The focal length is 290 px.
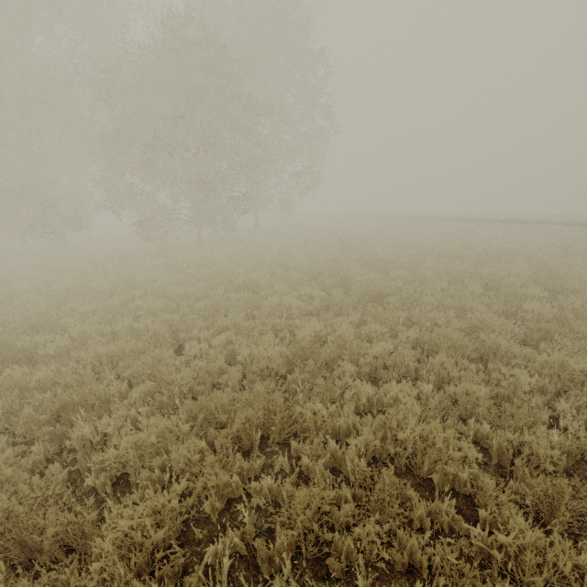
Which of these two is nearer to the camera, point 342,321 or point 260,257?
point 342,321

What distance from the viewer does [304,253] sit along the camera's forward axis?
1570cm

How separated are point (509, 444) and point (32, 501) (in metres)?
5.26

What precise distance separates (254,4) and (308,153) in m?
9.79

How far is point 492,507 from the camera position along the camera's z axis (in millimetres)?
2828

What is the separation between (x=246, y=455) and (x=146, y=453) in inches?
48.0

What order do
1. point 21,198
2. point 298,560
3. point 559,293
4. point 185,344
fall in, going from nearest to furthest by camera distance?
point 298,560 < point 185,344 < point 559,293 < point 21,198

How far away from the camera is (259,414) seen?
3.83m

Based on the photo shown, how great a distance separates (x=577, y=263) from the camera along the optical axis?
11.6m

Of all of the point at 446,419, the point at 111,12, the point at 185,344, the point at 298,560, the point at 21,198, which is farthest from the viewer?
the point at 111,12

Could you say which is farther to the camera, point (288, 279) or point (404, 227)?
point (404, 227)

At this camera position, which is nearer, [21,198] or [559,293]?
[559,293]

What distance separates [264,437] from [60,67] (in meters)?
19.4

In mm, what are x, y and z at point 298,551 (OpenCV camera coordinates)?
(48, 2472, 2811)

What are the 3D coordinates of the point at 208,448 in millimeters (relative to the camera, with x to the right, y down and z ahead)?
(-1069, 1958, 3697)

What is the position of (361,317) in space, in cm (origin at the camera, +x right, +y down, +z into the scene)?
(174, 62, 749)

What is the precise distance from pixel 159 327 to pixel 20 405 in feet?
8.40

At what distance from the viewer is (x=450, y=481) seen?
130 inches

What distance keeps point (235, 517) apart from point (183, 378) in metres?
2.46

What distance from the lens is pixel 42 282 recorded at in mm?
11547

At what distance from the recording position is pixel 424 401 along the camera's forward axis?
4328mm

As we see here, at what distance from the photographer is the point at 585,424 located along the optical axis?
13.1ft

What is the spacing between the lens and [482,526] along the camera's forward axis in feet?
9.56
